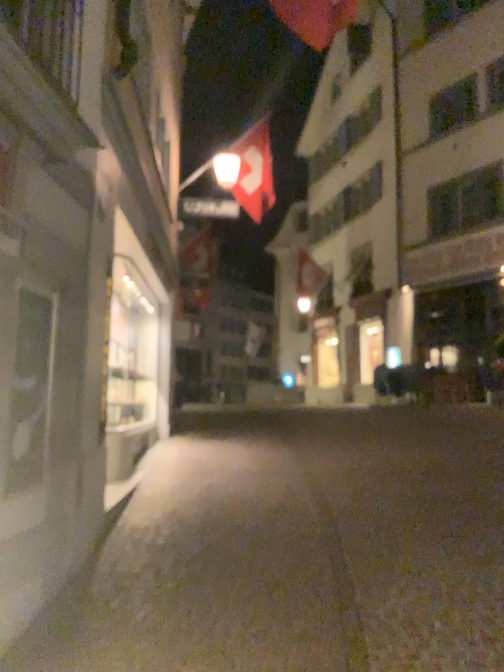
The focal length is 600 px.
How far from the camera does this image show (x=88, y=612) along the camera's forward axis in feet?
11.0

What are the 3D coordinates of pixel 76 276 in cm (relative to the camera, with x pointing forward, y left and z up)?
(377, 110, 38)

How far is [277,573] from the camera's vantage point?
157 inches

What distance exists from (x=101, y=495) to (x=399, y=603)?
2179mm

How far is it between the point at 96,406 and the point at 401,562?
2.38 m

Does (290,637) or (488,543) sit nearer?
(290,637)

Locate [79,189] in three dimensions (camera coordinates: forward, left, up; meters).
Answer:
(3.76, 1.08, 0.92)

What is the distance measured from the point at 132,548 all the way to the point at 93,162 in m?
2.68

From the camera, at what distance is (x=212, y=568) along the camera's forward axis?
401 centimetres

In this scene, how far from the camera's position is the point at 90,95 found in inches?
148

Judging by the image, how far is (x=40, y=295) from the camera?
10.5 feet

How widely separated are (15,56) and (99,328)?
6.95 feet

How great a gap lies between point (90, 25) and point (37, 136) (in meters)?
1.33

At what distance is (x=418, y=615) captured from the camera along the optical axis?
3.42 m

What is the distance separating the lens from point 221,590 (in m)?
3.69

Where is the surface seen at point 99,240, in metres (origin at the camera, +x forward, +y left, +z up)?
(4.15, 1.06, 0.67)

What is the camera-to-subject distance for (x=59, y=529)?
3599 mm

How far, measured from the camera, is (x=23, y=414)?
3.09 m

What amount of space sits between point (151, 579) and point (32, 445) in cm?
124
